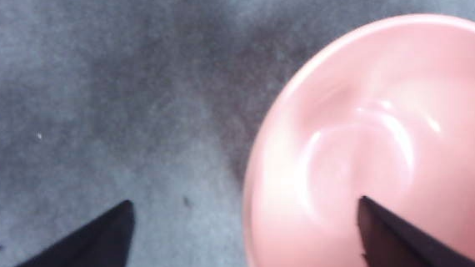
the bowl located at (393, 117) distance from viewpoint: 165 mm
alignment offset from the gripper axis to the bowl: Right by 63 mm; up by 13 mm
